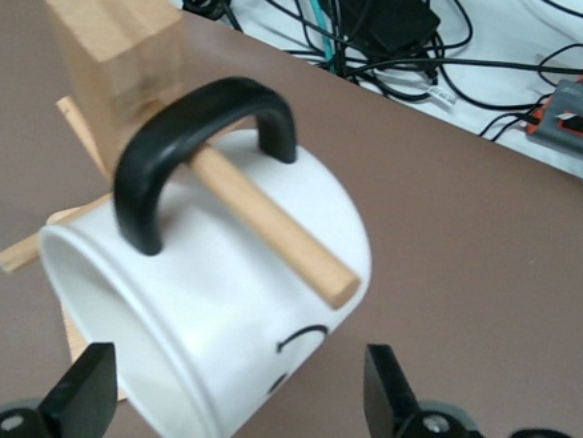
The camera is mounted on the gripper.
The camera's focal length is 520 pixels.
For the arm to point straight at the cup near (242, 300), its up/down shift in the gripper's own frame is 3.0 cm up.
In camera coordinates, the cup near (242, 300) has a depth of 14.9 cm.
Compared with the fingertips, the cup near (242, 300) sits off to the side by 0.2 cm to the right.
